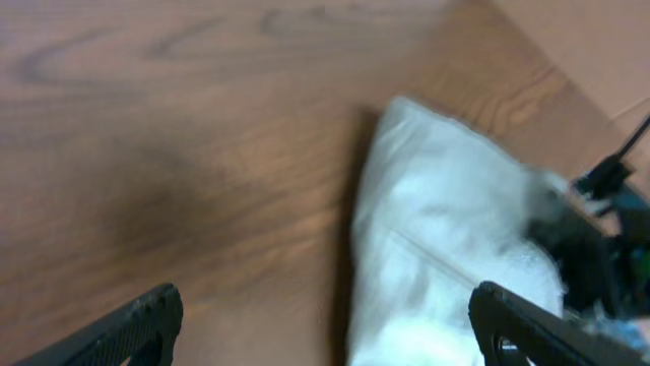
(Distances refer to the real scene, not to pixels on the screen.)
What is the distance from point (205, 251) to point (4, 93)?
0.20m

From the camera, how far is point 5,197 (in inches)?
8.88

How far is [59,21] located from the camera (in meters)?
0.30

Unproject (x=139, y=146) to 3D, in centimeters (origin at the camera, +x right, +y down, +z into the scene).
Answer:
(-15.8, -3.1, 27.6)

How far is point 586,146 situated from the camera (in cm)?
54.7

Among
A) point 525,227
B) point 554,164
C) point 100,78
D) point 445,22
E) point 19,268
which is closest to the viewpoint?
point 19,268

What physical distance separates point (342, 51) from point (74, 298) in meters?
0.38

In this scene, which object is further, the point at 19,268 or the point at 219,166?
the point at 219,166

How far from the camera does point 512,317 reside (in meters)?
0.08

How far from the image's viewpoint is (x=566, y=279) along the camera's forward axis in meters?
0.28

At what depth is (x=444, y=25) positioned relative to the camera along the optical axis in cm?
56.5

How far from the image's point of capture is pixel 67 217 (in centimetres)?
23.3

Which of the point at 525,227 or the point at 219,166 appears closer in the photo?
the point at 219,166

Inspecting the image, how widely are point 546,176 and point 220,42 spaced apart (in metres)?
0.39

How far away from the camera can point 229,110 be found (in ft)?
1.07

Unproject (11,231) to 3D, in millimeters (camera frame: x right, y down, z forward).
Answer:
(-211, 32, 218)

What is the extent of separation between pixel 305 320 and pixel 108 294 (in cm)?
14.0

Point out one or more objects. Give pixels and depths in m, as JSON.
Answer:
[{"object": "shorts", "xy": [437, 244], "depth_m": 0.290}]
